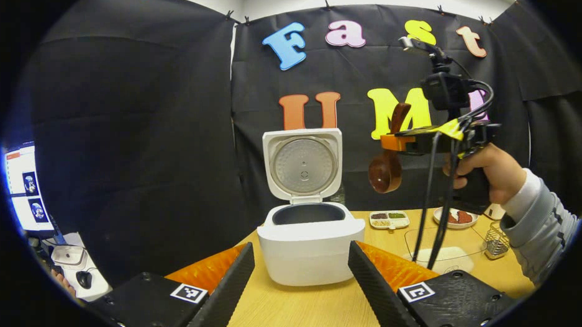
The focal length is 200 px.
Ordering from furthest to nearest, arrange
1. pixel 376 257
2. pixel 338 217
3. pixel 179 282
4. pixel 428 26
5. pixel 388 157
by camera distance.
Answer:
pixel 428 26 > pixel 338 217 > pixel 388 157 > pixel 376 257 > pixel 179 282

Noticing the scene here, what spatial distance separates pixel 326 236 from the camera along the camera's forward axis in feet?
1.06

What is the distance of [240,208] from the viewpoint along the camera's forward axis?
1040 millimetres

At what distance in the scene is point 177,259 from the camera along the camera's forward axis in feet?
2.26

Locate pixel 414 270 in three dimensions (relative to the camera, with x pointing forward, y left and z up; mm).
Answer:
(84, -71, -73)

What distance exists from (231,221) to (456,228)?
102.0 centimetres

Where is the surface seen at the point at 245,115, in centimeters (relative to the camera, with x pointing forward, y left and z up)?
(101.4, 24.6, 29.1)

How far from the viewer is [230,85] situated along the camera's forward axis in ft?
3.24

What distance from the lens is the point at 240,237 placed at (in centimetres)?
102.2

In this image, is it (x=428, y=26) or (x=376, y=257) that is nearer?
(x=376, y=257)

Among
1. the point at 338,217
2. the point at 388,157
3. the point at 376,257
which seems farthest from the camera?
the point at 338,217

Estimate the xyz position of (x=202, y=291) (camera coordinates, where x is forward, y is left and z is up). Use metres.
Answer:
(0.070, 0.045, -0.071)

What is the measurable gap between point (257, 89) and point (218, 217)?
0.79 meters

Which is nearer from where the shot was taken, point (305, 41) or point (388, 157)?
point (388, 157)

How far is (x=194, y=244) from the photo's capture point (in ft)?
2.56

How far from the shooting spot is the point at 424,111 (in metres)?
0.77

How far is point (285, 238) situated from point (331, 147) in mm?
332

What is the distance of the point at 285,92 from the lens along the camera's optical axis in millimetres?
967

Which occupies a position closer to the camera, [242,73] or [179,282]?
[179,282]

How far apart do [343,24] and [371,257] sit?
3.983 ft

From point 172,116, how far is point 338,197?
30.54 inches

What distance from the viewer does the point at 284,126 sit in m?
0.98

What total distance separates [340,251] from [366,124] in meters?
0.72
